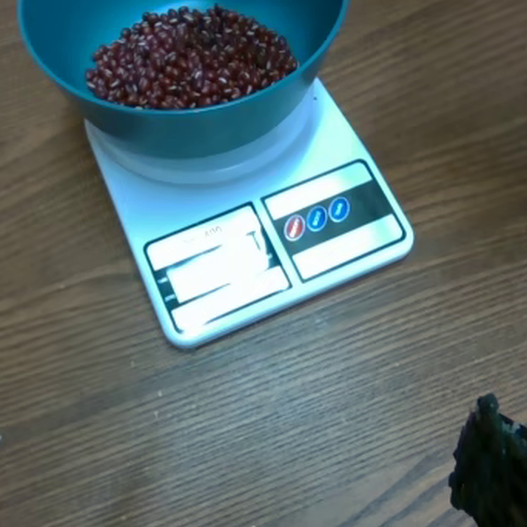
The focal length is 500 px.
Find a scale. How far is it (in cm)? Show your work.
Pixel: (264, 222)
Edges: (129, 240), (360, 143)
Apparent size = √((360 - 129)² + (240 - 143)²) = 251 px
Physical size ≈ 15.0 cm
Depth = focal length × physical size / apparent size = 500 × 15.0 / 251 = 29.9 cm
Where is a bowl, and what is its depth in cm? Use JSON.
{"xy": [76, 11], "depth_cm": 28.9}
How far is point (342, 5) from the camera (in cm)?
24.0
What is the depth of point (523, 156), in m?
0.323
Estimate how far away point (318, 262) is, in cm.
28.1
